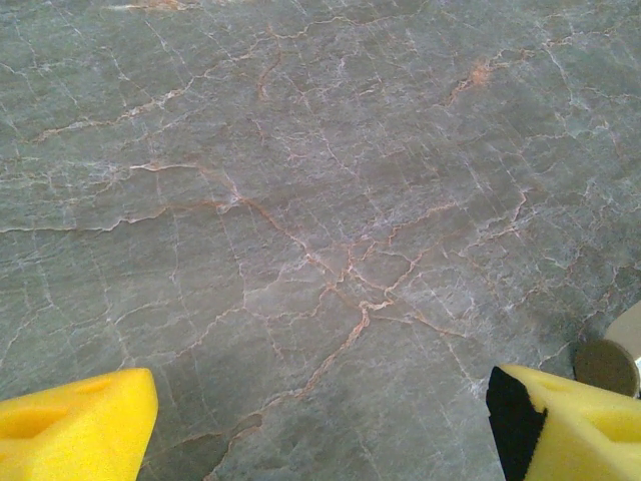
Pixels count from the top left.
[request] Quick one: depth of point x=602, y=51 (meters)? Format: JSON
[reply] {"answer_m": 0.254}
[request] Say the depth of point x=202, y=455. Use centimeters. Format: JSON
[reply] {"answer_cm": 12.3}
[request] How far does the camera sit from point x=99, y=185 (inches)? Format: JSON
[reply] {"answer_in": 5.6}
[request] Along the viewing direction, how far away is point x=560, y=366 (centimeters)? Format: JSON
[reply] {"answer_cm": 16.7}
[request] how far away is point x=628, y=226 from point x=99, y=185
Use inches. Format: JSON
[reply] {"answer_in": 9.9}
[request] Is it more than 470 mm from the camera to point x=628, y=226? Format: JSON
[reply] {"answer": false}
